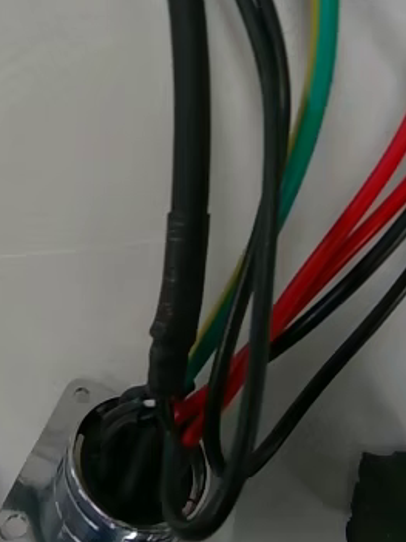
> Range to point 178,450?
95mm
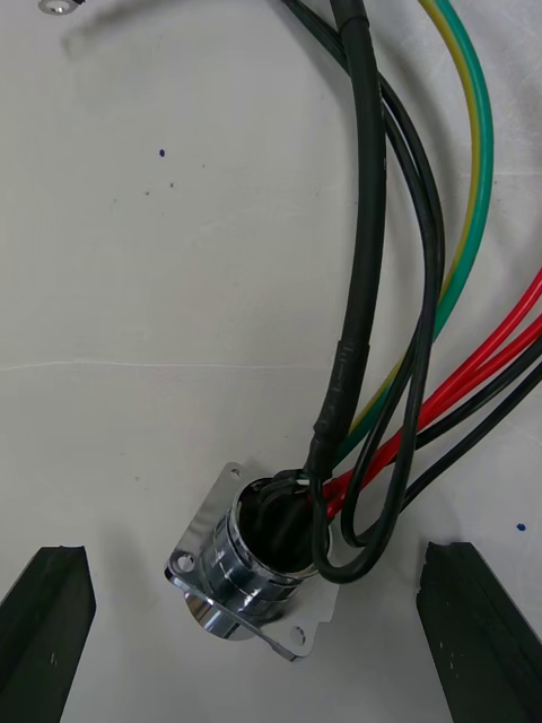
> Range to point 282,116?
106mm
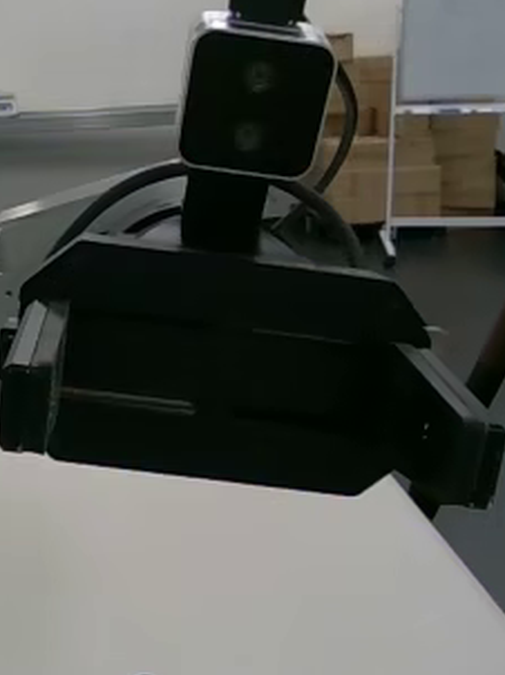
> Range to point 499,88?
4522mm
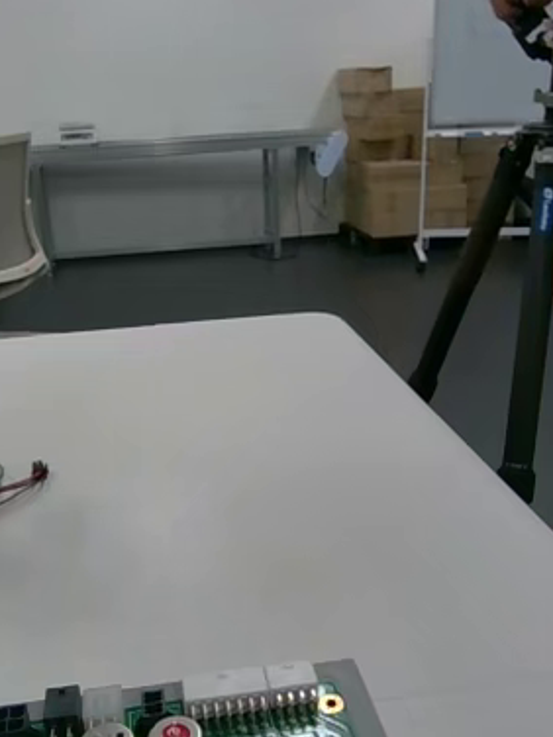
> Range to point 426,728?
446mm
